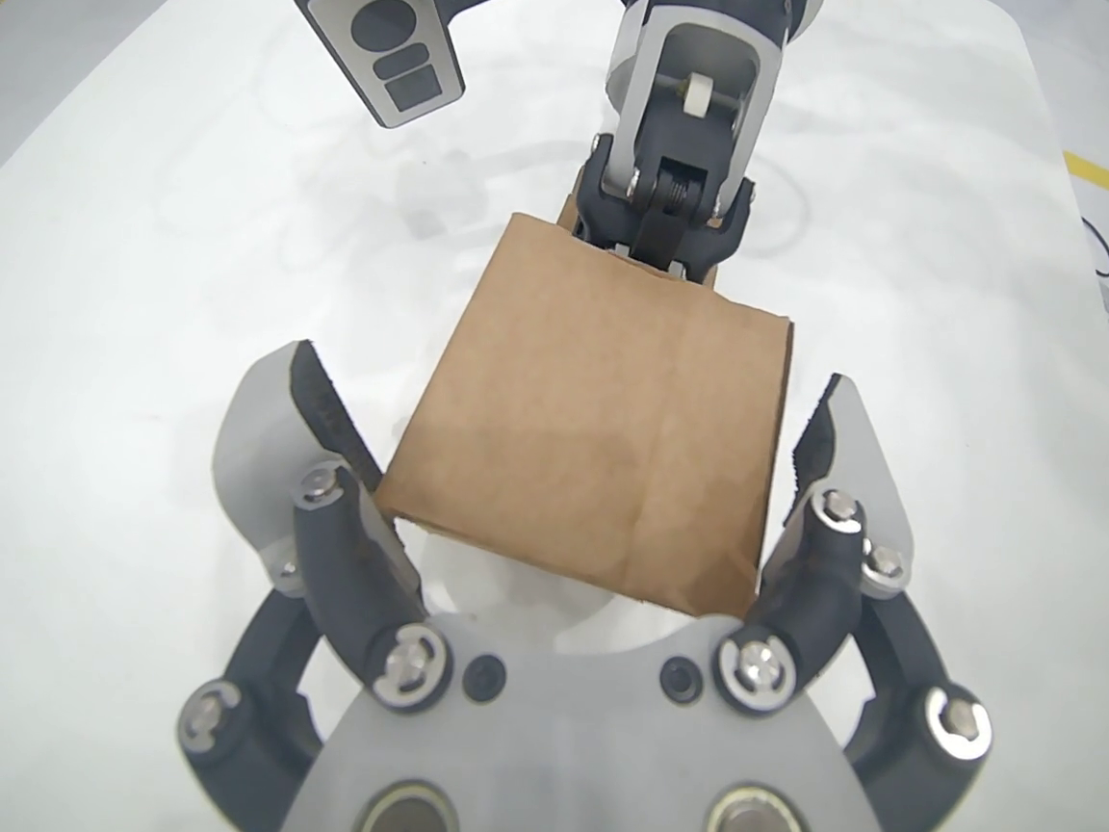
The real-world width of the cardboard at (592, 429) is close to 7.8 cm.
